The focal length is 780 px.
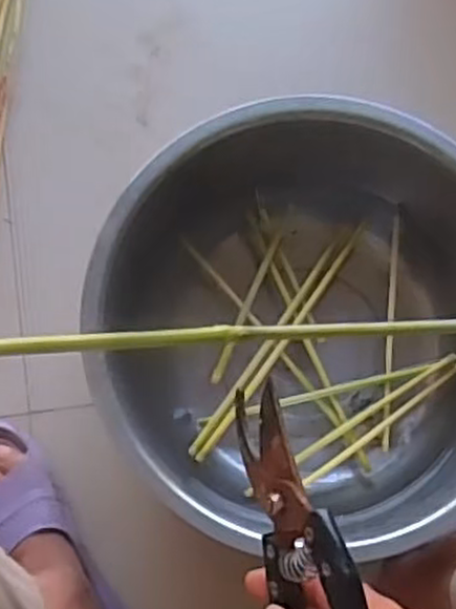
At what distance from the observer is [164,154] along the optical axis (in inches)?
26.21

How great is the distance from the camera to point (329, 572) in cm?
31.1

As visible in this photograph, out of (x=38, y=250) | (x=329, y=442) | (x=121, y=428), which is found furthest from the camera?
(x=38, y=250)

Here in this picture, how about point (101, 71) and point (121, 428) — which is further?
point (101, 71)

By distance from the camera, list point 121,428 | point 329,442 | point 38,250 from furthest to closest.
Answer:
1. point 38,250
2. point 329,442
3. point 121,428

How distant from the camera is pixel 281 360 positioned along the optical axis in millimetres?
729

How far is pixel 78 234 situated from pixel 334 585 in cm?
56.2

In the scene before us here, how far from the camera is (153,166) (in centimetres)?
66.1

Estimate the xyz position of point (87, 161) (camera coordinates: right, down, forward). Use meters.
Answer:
(-0.141, -0.142, 0.809)

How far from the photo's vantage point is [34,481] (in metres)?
0.70

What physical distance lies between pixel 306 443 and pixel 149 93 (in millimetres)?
393

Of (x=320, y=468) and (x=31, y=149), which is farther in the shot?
(x=31, y=149)

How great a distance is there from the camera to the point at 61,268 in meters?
0.79

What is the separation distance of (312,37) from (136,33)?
191 mm

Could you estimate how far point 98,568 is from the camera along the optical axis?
0.71 m

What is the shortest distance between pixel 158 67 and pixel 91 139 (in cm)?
10.6

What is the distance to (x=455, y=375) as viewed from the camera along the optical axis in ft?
2.38

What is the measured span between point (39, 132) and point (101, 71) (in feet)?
0.30

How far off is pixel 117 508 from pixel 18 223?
299mm

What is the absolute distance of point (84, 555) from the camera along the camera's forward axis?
0.70 m

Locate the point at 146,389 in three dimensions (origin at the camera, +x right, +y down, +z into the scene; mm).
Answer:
(-72, 75, 682)

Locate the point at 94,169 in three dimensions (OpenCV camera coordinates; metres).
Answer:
(-0.133, -0.134, 0.808)

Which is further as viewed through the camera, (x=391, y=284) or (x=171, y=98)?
(x=171, y=98)
